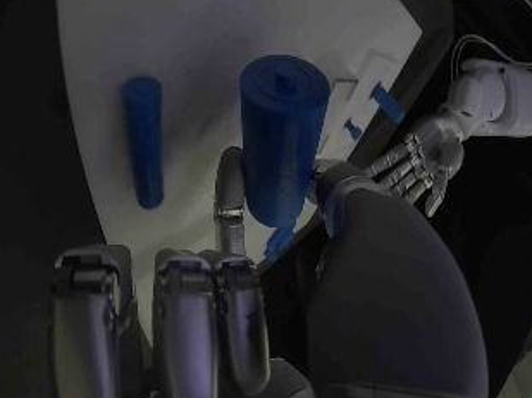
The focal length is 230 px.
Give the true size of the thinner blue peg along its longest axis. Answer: ~4.9cm
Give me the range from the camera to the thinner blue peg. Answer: ~7.6cm
